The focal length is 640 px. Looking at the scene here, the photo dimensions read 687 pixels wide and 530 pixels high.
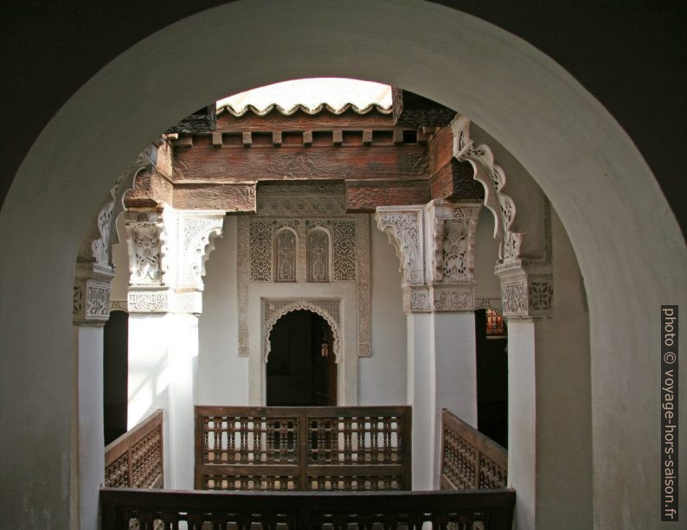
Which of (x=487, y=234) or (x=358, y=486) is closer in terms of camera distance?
(x=358, y=486)

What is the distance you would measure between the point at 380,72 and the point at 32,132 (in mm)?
1250

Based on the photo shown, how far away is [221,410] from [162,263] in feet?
4.69

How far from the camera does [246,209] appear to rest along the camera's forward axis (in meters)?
5.66

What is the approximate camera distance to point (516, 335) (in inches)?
125

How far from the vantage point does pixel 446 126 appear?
4797mm

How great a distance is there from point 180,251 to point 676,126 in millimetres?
4835

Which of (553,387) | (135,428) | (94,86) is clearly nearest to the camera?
(94,86)

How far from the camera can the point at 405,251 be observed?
5805 mm

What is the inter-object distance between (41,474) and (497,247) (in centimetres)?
662

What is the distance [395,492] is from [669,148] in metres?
2.31

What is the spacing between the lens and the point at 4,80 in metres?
1.49

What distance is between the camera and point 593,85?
60.3 inches

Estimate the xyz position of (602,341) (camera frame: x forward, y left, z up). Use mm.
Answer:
(1943, -787, -234)

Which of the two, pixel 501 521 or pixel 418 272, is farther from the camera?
pixel 418 272

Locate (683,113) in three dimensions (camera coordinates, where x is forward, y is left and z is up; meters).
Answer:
(1.49, -0.79, 0.35)

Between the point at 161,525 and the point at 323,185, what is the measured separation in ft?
13.5

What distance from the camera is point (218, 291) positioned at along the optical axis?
7.80 m

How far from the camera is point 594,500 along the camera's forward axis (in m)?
2.03

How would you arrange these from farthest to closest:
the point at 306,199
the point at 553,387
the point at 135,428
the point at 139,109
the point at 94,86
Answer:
1. the point at 306,199
2. the point at 135,428
3. the point at 553,387
4. the point at 139,109
5. the point at 94,86

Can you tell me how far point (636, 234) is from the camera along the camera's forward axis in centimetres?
166

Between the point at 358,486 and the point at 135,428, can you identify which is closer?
the point at 135,428

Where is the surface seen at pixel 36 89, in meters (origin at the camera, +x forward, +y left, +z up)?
(1.50, 0.72, 0.41)
